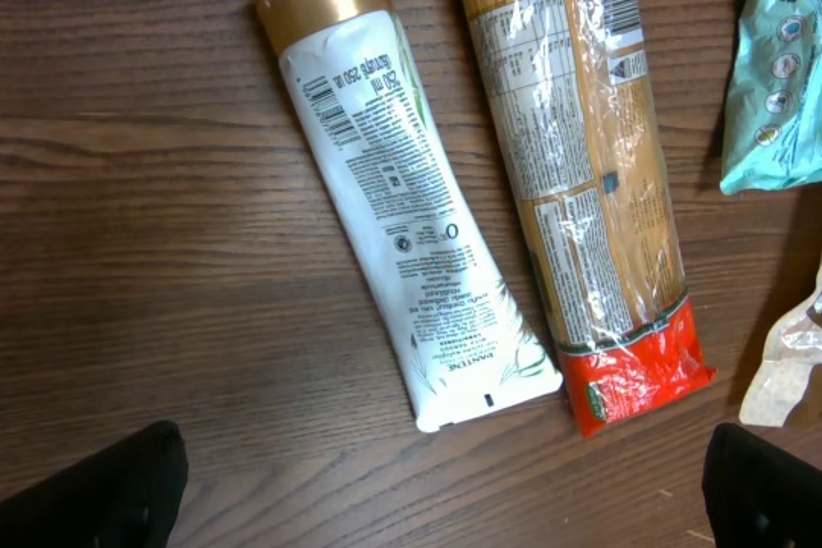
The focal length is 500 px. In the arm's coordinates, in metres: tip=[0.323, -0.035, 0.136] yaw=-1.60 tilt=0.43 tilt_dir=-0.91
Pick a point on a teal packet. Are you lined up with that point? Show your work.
Teal packet: at (786, 143)
Going straight down, the gripper lands at: (330, 289)
Error right in the picture ≈ 0.244 m
Error up in the picture ≈ 0.073 m
Picture right, in the arm's axes = (cos(yaw), sin(yaw)) = (cos(-1.60), sin(-1.60)) = (-0.029, -1.000)
Picture up, in the arm's axes = (-sin(yaw), cos(yaw)) = (1.000, -0.029)
Move = error right × picture right + error up × picture up = 0.244 × (-0.029, -1.000) + 0.073 × (1.000, -0.029) = (0.066, -0.246) m
Goal = tip + move = (0.323, -0.035) + (0.066, -0.246) = (0.389, -0.281) m
Distance to move = √(0.066² + (-0.246)²) = 0.255 m
Lined up (within 0.02 m)? 0.255 ≥ 0.02, so no
